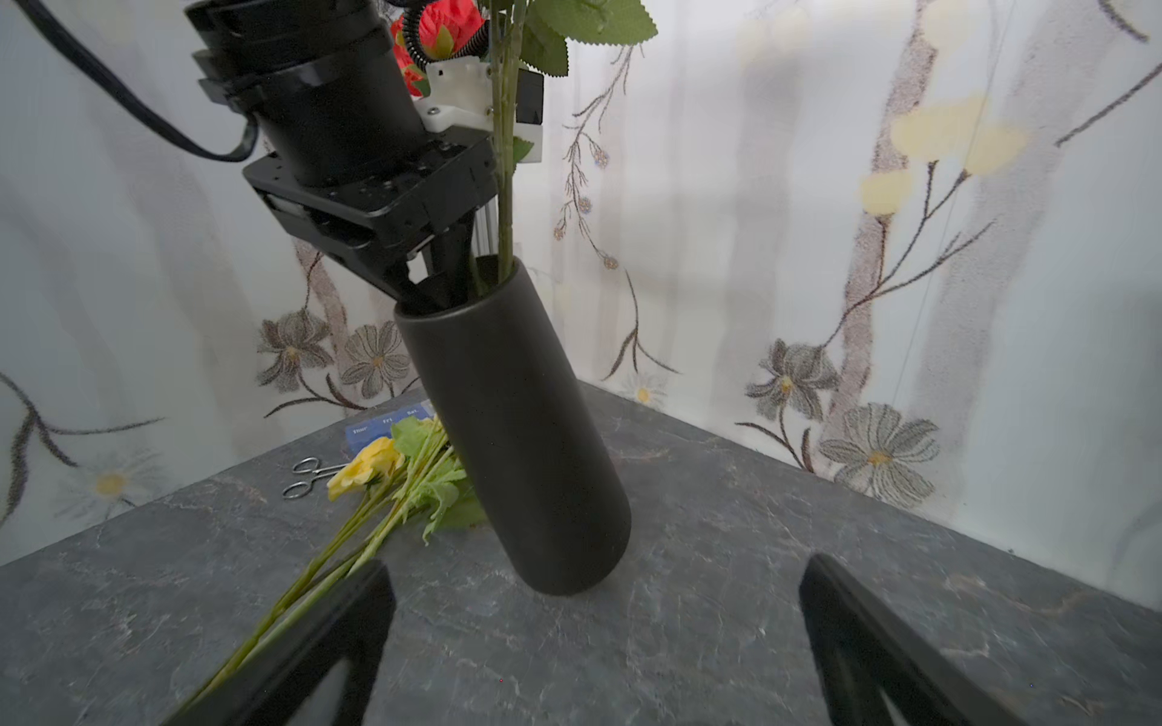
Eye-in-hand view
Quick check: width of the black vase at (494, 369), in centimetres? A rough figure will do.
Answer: 8 centimetres
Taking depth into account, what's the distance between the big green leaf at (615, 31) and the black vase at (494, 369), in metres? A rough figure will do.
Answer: 0.20 metres
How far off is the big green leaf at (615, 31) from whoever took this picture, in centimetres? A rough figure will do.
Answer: 24 centimetres
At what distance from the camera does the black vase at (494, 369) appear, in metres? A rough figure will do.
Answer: 0.21 metres
